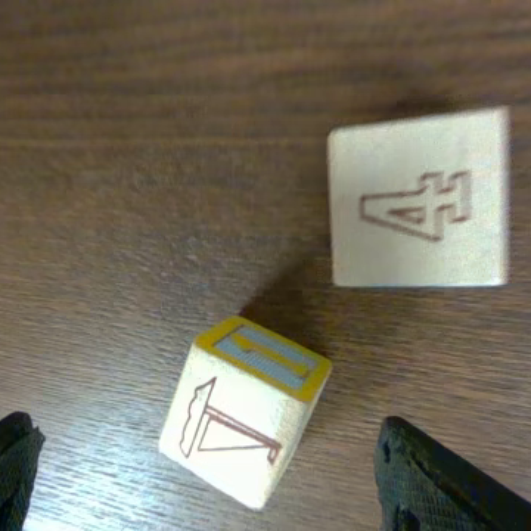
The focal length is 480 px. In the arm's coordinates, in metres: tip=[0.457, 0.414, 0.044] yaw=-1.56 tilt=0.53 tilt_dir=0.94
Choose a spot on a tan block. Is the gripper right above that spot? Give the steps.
Tan block: pixel (252, 381)
Going straight down, the gripper lands at: (231, 411)
Offset right in the picture ≈ 0.005 m
Offset up in the picture ≈ 0.008 m
Picture right, in the arm's axes = (cos(yaw), sin(yaw)) = (cos(-1.56), sin(-1.56)) = (0.011, -1.000)
Picture up, in the arm's axes = (-sin(yaw), cos(yaw)) = (1.000, 0.011)
Move = offset right × picture right + offset up × picture up = 0.005 × (0.011, -1.000) + 0.008 × (1.000, 0.011) = (0.008, -0.005) m
Goal = tip + move = (0.457, 0.414) + (0.008, -0.005) = (0.465, 0.409) m
Distance to move = √(0.008² + (-0.005)²) = 0.009 m
Lined up (within 0.02 m)? 0.009 < 0.02, so yes
